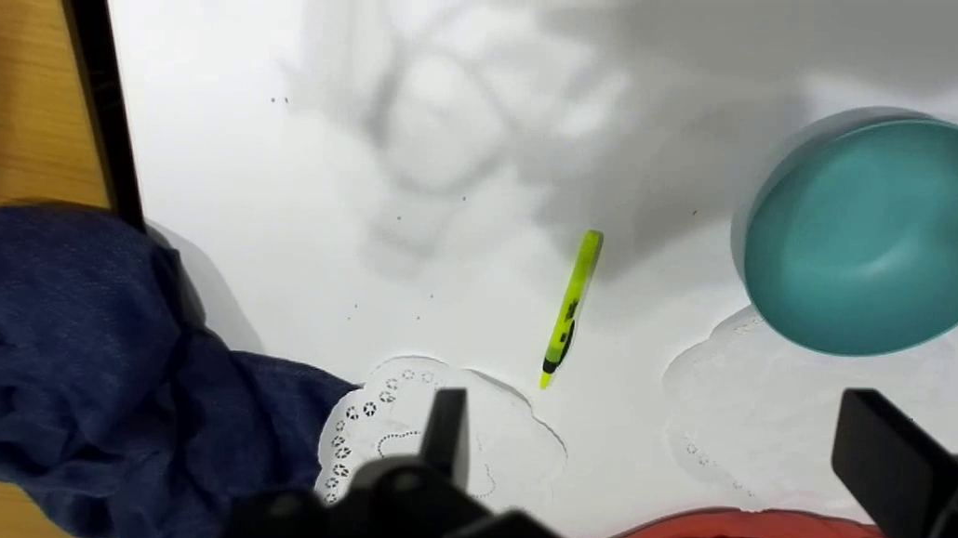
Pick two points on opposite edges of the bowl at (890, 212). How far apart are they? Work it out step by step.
Actual size ≈ 16.1 cm
Opposite edges: (855, 127), (913, 345)
Apparent size = √((913 − 855)² + (345 − 127)²) = 226 px
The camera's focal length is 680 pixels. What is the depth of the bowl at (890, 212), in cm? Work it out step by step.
Depth = focal length × actual size ÷ apparent size = 680 × 16.1 ÷ 226 = 48.4 cm
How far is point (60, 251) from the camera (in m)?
0.517
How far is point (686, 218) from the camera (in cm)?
51.6
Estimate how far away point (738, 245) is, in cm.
47.9
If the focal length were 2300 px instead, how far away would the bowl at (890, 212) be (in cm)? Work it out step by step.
Depth = focal length × actual size ÷ apparent size = 2300 × 16.1 ÷ 226 = 163.8 cm
